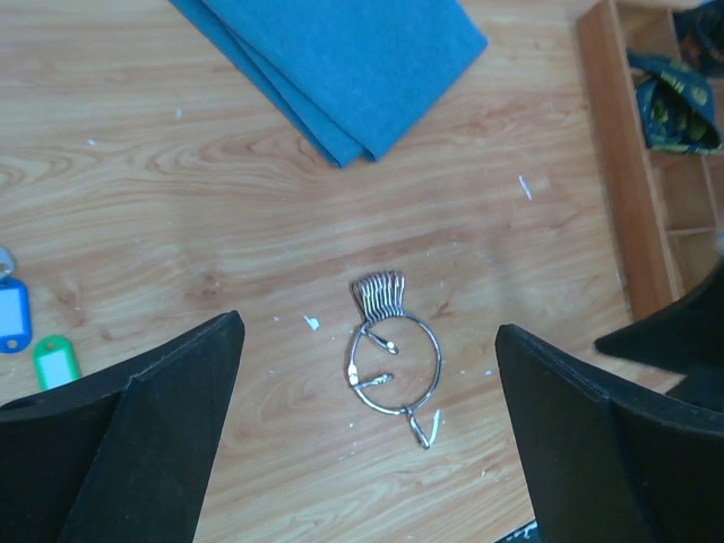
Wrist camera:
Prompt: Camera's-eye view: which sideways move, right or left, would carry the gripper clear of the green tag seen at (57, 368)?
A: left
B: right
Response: B

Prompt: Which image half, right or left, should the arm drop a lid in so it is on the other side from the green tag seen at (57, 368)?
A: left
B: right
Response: B

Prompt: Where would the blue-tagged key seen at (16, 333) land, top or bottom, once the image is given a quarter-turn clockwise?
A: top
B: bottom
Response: A

